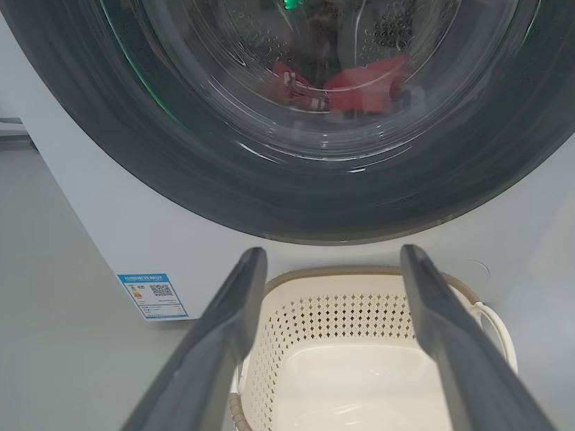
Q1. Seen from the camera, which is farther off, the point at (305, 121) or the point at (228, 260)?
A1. point at (228, 260)

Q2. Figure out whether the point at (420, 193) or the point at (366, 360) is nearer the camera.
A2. point at (420, 193)

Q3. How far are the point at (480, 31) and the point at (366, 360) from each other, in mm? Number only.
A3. 410

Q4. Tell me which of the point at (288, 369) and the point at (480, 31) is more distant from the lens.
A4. point at (288, 369)

